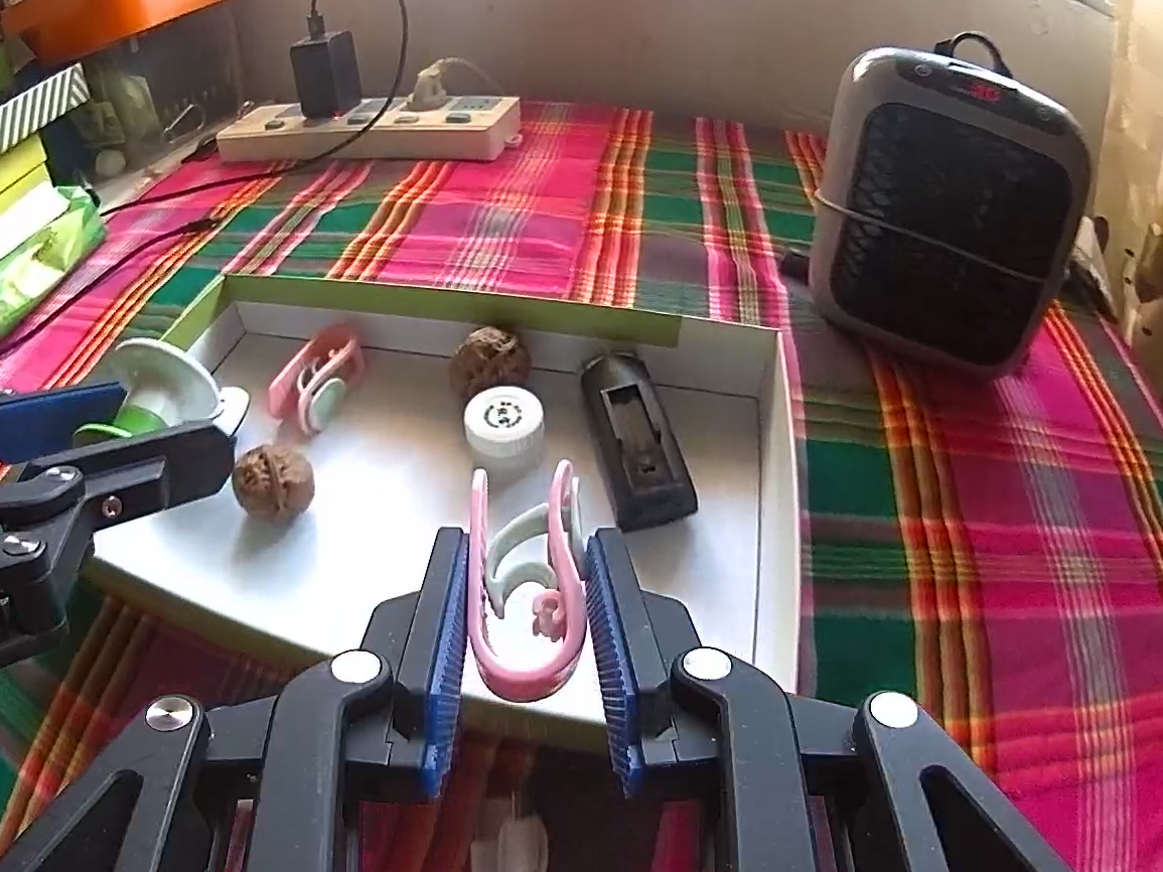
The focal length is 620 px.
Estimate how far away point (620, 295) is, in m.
0.29
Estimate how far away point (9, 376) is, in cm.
27.6
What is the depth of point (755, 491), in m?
0.20
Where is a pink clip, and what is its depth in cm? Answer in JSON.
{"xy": [531, 682], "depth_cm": 9.7}
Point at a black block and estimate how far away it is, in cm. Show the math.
Pixel: (637, 452)
Edge pixels: (598, 449), (670, 428)
Size in pixels = √((670 - 598)² + (449 - 428)²) = 75 px
Actual size ≈ 2.4 cm
Distance from the camera = focal length · actual size / size in pixels = 620 · 2.4 / 75 = 19.8 cm
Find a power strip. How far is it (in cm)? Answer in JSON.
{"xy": [385, 133], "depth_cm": 41.7}
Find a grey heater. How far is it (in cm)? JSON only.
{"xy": [950, 221], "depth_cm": 19.5}
